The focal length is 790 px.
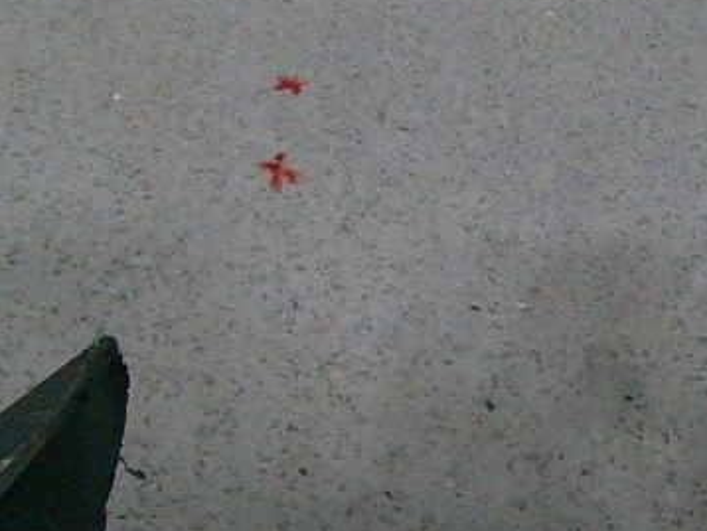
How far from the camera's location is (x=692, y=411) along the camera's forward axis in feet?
0.791

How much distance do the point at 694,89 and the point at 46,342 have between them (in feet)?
0.899

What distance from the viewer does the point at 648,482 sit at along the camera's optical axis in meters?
0.227

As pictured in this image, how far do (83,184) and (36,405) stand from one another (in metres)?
0.208

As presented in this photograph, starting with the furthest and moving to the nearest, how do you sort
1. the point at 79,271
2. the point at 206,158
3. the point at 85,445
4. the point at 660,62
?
the point at 660,62 → the point at 206,158 → the point at 79,271 → the point at 85,445

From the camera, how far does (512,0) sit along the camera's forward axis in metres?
0.360

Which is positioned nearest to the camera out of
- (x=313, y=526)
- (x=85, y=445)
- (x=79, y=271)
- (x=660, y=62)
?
(x=85, y=445)

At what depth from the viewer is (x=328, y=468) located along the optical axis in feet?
0.738

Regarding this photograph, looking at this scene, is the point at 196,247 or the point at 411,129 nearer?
the point at 196,247

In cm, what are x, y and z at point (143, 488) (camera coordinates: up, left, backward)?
(-6.0, 5.7, -21.9)

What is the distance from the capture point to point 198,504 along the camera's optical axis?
0.713ft

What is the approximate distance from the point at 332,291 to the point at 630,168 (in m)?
0.130

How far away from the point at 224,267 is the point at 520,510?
118 millimetres

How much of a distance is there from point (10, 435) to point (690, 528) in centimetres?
19.7

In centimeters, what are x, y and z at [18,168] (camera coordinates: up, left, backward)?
(3.5, 12.0, -28.3)

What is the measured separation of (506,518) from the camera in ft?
0.720

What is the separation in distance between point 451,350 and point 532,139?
0.340 feet

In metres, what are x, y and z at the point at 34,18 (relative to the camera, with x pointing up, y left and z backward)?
(0.106, 0.136, -0.332)

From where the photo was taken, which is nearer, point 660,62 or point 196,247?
point 196,247

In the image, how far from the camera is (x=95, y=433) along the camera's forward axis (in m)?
0.092

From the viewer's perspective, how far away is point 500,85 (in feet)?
1.064

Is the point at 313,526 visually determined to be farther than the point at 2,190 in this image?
No

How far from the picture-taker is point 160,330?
24.8 centimetres
